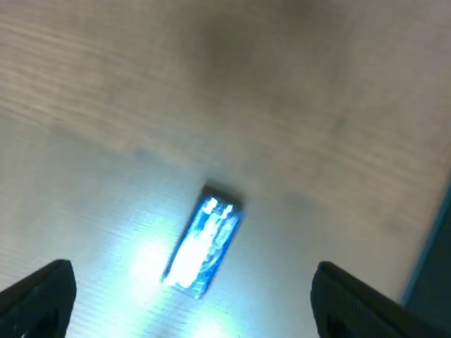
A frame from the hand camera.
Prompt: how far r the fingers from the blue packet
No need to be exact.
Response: 15 cm.

